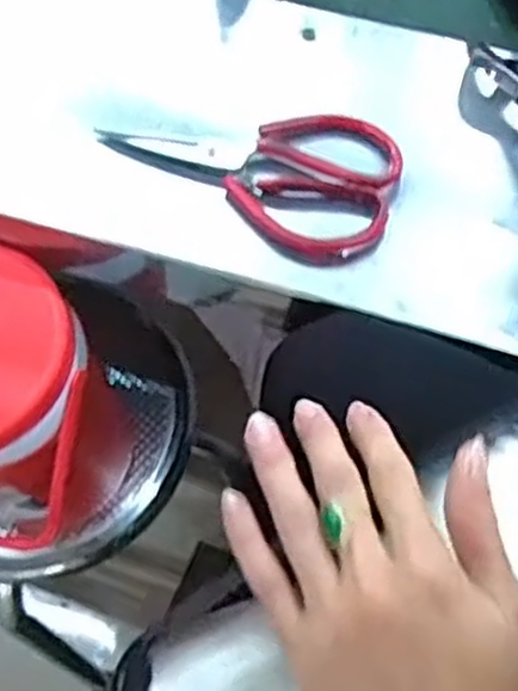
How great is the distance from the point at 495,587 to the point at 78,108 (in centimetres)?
44.4

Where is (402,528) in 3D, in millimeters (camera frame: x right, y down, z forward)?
(53, 66, 324)

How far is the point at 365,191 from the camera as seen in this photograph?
558mm

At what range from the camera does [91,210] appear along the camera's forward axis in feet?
1.871

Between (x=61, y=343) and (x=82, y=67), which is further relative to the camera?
(x=82, y=67)

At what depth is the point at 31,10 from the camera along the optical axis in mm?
662

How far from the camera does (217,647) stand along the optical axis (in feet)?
1.134

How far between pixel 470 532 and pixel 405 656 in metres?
0.050

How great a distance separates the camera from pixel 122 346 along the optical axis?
0.836 m

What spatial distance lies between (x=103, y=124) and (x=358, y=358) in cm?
24.5

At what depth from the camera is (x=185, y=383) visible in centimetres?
84.1

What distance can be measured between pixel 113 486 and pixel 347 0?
45.8 cm

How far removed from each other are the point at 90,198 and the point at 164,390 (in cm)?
28.5

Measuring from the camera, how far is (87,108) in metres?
0.613

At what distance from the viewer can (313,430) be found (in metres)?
0.367

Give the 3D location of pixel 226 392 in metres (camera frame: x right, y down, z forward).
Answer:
(-0.040, 0.057, 1.134)

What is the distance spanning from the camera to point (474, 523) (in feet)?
1.049

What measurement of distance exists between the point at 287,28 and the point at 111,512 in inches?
17.20

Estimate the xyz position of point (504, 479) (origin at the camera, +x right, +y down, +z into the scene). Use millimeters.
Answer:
(104, 56, 373)
